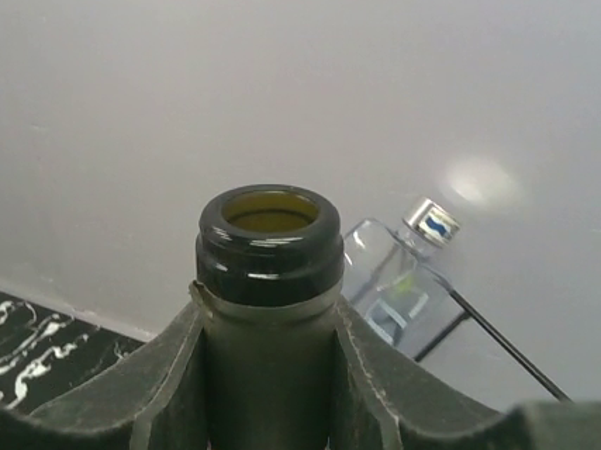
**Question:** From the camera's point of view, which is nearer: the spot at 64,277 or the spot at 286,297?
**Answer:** spot at 286,297

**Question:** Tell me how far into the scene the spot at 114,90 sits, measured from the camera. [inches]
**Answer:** 18.2

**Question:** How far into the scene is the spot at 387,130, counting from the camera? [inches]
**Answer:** 15.2

